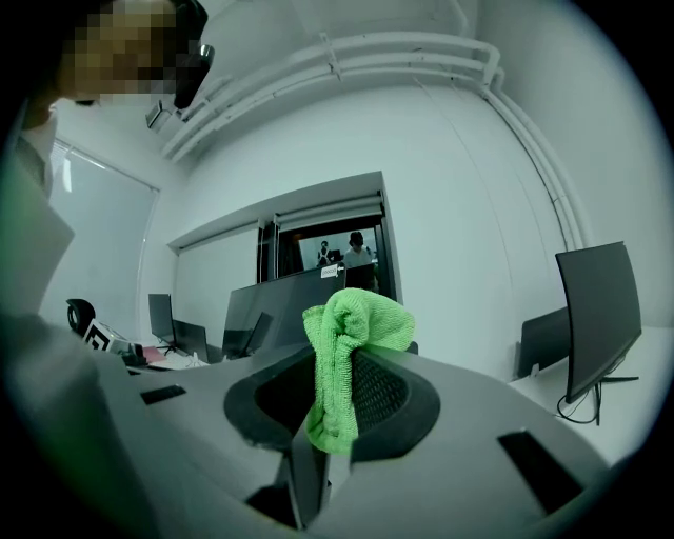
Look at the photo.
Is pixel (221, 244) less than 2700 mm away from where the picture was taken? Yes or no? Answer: Yes
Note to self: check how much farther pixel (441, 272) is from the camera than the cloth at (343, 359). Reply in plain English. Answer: The difference in camera distance, pixel (441, 272) minus the cloth at (343, 359), is 488 mm.
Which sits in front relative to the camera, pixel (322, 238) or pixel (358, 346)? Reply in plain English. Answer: Of pixel (322, 238) and pixel (358, 346), the shallower in depth is pixel (358, 346).
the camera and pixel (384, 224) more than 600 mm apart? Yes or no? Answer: Yes
